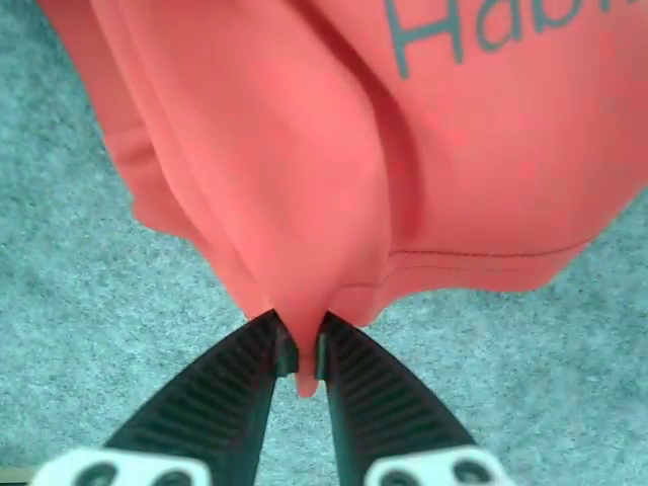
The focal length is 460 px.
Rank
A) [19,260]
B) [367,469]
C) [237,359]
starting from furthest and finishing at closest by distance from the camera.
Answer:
1. [19,260]
2. [237,359]
3. [367,469]

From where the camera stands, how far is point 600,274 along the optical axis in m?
0.168

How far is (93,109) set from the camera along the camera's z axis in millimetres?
143

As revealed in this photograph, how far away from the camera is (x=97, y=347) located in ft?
0.611

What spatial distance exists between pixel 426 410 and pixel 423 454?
0.012 m

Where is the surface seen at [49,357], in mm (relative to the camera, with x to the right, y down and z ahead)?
(-118, 47, 189)

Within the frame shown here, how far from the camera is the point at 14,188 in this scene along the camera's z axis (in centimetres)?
15.7

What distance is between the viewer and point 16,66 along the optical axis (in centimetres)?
14.0

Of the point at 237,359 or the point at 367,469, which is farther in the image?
the point at 237,359

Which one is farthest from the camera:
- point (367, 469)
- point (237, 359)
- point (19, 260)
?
point (19, 260)

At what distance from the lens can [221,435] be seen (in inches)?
3.29

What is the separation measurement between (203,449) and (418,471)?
1.46 inches

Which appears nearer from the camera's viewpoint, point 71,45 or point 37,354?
point 71,45

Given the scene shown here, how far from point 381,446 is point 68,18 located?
5.26 inches

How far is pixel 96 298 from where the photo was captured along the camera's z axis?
17.6 centimetres

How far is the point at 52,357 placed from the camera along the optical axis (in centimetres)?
18.9

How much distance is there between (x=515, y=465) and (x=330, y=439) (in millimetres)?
87

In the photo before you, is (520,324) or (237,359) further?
(520,324)

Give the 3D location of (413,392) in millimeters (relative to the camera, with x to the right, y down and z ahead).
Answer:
(17, 31, 96)

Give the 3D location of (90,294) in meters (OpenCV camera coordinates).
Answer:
(-0.093, 0.019, 0.175)

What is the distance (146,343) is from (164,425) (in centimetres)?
11.1

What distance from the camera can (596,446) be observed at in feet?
0.671
